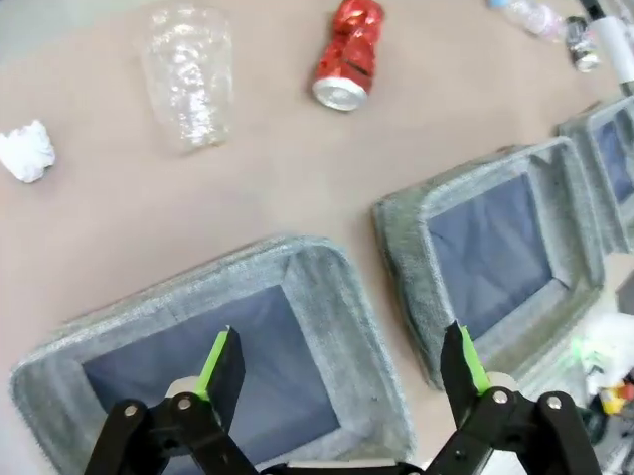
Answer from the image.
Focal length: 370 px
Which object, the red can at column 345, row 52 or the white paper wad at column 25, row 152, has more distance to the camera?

The red can.

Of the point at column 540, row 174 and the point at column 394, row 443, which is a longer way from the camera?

The point at column 540, row 174.

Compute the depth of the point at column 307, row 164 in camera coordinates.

Around 13.6 inches.

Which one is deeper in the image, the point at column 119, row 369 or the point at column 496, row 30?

The point at column 496, row 30.

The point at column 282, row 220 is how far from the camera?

Around 13.2 inches.

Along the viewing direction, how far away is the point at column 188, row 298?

Around 11.7 inches.

